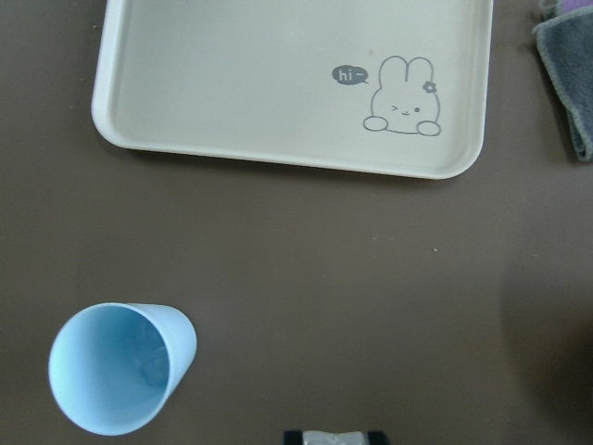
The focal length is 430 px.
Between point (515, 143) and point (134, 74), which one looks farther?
point (134, 74)

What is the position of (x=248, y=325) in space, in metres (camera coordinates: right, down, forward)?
(-0.038, 0.081, 0.331)

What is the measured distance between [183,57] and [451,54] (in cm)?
21.6

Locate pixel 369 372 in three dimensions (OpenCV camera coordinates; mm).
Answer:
(54, 114, 323)

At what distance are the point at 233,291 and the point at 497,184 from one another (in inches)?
8.63

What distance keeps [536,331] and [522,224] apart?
0.080 metres

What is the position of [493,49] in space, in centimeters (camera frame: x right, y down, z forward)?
(15.5, -13.6, 33.8)

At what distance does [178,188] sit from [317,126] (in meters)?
0.122

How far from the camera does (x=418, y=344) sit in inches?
12.70

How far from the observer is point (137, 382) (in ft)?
1.036

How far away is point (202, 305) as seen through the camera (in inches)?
13.18

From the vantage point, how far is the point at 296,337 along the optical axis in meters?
0.328

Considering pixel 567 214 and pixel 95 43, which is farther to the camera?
pixel 95 43

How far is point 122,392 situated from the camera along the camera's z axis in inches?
11.63

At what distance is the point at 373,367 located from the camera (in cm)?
32.3

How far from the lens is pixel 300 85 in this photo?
0.345m

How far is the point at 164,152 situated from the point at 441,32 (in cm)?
24.2

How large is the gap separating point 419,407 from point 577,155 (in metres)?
0.225

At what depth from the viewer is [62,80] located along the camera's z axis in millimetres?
358

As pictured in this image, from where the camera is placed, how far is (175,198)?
34.4cm
